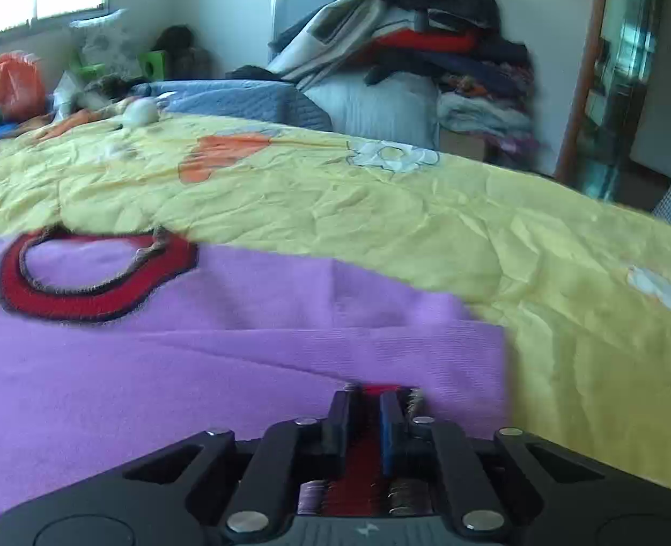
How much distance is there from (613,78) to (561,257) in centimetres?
365.4

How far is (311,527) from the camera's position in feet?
0.172

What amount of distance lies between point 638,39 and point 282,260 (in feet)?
12.446

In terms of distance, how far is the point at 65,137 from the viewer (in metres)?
0.537

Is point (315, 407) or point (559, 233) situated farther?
point (559, 233)

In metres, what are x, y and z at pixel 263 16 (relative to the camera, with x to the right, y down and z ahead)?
(-0.481, -1.620, 2.140)

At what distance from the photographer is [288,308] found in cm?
20.1

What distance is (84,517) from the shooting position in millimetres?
48

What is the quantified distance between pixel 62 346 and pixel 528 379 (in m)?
0.238

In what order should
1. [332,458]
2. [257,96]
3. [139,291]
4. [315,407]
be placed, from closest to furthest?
[332,458], [315,407], [139,291], [257,96]

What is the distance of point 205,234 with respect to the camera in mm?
281

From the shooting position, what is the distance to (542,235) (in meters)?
0.284

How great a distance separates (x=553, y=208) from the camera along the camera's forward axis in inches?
12.94

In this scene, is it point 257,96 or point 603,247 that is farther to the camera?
point 257,96

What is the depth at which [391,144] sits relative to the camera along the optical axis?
1.484 feet

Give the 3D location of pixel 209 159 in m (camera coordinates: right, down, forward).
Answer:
(-0.137, -0.124, 0.409)

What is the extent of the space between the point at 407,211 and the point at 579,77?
2011 mm
